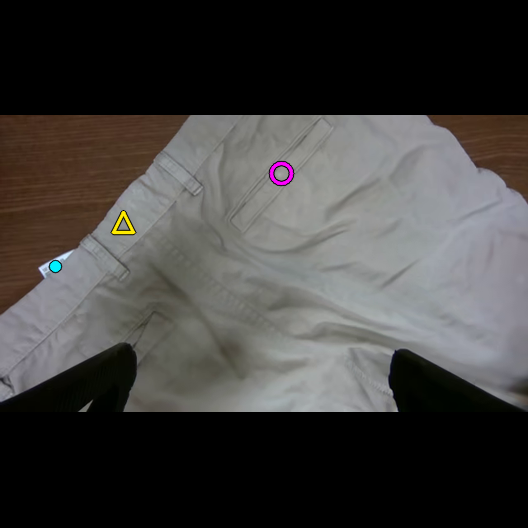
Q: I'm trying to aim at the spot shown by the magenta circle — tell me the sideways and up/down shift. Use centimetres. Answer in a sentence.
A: The planar move that aligns the end effector with the spot shown by the magenta circle is 1.7 centimeters to the right and 3.4 centimeters up.
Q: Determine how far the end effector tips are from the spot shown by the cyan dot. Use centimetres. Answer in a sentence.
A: Measured from the fingertips, the spot shown by the cyan dot is 26.2 centimeters away.
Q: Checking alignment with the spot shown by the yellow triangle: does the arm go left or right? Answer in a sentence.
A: In the photo, the spot shown by the yellow triangle is found to the left of the gripper.
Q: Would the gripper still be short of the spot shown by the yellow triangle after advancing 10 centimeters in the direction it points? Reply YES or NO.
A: YES
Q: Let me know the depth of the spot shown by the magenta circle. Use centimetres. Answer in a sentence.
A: The camera's distance to the spot shown by the magenta circle comes out to 28.7 centimeters.
